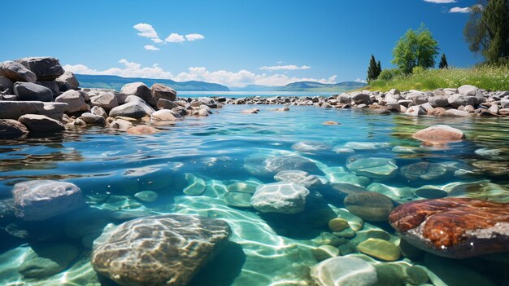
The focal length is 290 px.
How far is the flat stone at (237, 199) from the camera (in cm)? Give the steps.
Edges: (223, 198), (250, 199)
True size ≈ 28.2 cm
Size in the image = sqrt((250 - 223)^2 + (199 - 198)^2) = 27 px
Distance = focal length * true size / size in the image = 290 * 28.2 / 27 = 302.9 cm
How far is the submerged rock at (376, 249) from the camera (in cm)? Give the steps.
Edges: (358, 243), (400, 257)
True size ≈ 32.5 cm
Size in the image = sqrt((400 - 358)^2 + (257 - 243)^2) = 44 px
Distance = focal length * true size / size in the image = 290 * 32.5 / 44 = 214.2 cm
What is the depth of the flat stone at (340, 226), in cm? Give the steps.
Edges: (328, 225), (349, 225)
True size ≈ 18.4 cm
Size in the image = 349 - 328 = 21 px
Distance = focal length * true size / size in the image = 290 * 18.4 / 21 = 254.1 cm
